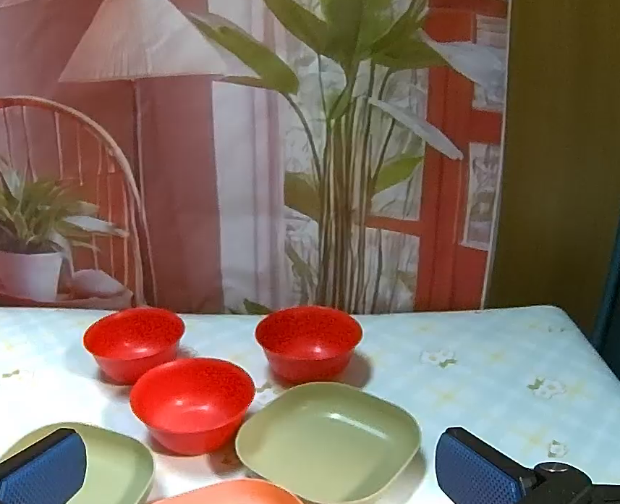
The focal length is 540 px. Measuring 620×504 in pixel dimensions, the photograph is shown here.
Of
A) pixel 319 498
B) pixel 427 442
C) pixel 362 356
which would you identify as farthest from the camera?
pixel 362 356

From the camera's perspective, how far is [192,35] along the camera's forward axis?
0.679m

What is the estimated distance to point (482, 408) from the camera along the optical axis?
1.784ft

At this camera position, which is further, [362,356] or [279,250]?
[279,250]

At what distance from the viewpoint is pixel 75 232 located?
79.6cm

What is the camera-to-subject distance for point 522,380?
58.9 cm

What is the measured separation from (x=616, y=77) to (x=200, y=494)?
2.604ft

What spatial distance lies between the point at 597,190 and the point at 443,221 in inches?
10.84

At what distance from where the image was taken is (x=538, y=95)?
70.0cm

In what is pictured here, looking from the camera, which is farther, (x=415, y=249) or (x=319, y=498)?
(x=415, y=249)

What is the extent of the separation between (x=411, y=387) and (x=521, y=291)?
1.075 ft

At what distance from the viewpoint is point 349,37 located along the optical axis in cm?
67.3

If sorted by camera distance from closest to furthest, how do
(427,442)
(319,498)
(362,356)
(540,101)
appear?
(319,498) → (427,442) → (362,356) → (540,101)

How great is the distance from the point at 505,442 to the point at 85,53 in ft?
2.373

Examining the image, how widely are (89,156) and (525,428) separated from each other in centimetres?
68.2

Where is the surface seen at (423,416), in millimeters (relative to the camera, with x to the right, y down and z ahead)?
(120, 167, 535)

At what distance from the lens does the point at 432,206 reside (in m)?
0.750

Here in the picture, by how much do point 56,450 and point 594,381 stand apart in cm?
63.3

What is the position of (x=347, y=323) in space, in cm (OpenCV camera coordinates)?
(4.4, 8.2, 62.4)

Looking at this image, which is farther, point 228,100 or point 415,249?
point 415,249

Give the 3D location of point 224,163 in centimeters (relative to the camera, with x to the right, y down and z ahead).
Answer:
(-11.8, -12.5, 74.9)

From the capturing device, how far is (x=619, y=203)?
0.786 m

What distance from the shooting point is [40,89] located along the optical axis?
710 mm
